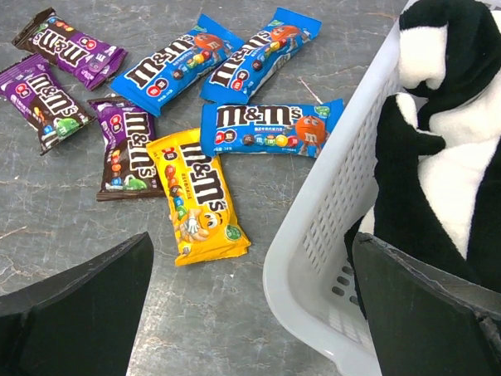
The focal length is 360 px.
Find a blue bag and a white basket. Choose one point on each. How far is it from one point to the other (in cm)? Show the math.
Blue bag: at (234, 82), depth ≈ 34.7 cm
White basket: at (317, 251), depth ≈ 25.3 cm
Gap in the image plane ≈ 16.3 cm
Depth gap = 34.7 − 25.3 = 9.4 cm
Distance = √(gap in the image plane² + depth gap²) = √(16.3² + 9.4²) = 18.8 cm
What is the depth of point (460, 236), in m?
0.208
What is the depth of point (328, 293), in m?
0.289
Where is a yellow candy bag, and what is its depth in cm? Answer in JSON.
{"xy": [211, 240], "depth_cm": 29.5}
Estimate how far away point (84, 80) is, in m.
0.377
